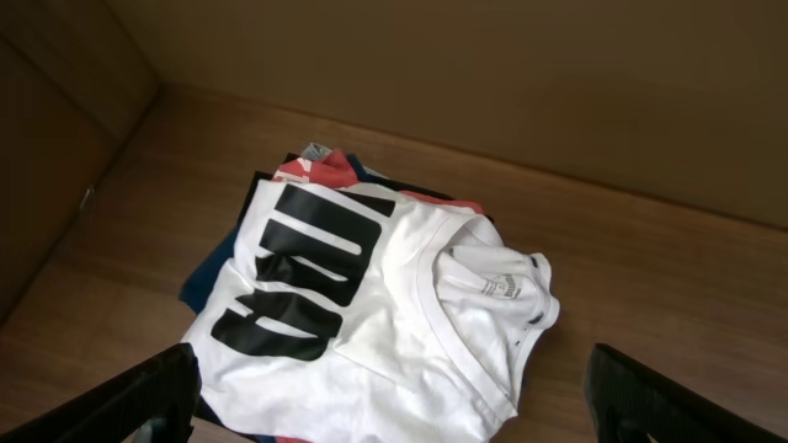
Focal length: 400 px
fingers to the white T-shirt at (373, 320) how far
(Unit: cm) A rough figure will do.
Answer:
19
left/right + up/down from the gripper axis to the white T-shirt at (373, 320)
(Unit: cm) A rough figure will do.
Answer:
left by 1, down by 11
